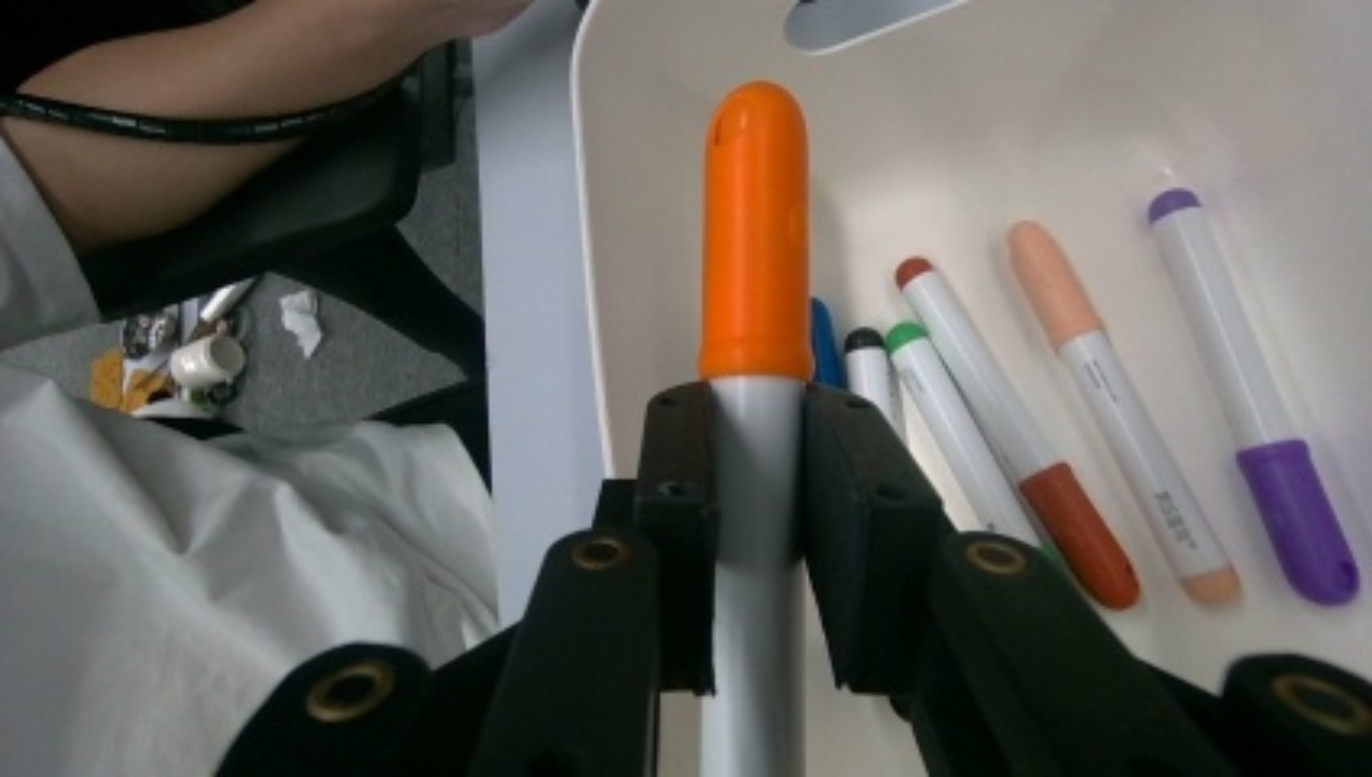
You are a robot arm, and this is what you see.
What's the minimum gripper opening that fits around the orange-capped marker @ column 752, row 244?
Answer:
0.016 m
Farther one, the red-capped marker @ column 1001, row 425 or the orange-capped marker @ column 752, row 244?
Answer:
the red-capped marker
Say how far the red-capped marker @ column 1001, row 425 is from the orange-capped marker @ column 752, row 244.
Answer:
0.164 m
